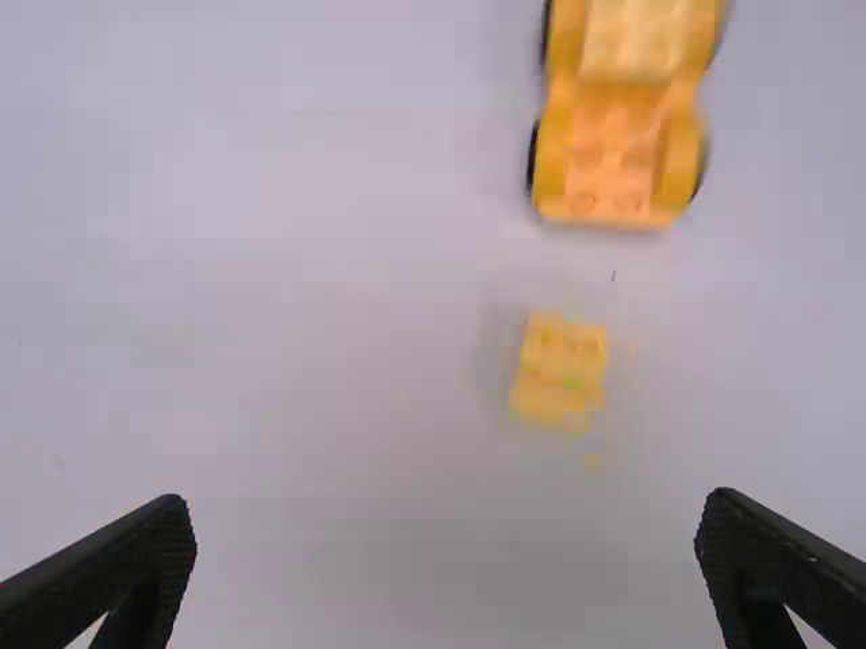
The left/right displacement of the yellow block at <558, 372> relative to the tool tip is 44 millimeters to the right.
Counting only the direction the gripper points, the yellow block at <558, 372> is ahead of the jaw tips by 109 millimeters.
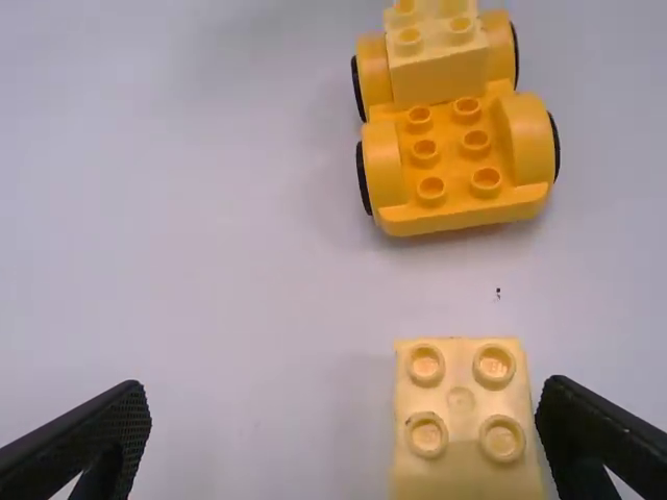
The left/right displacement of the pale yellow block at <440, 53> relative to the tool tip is 31 millimeters to the right.
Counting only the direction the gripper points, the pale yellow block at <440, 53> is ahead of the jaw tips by 75 millimeters.
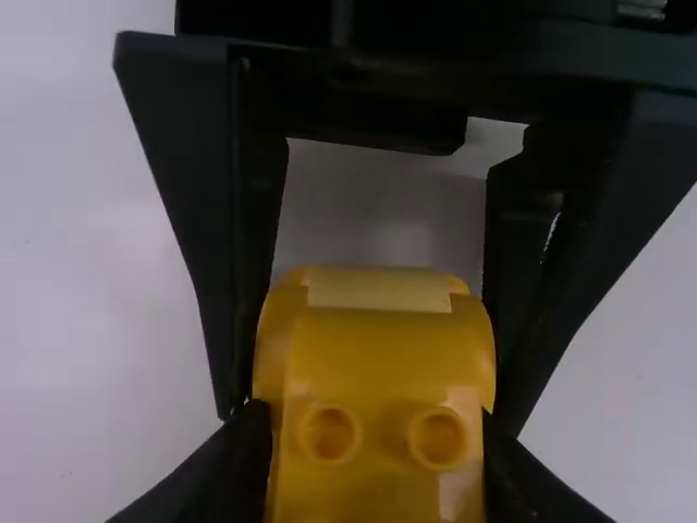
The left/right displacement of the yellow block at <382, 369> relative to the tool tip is 4 millimeters to the right.
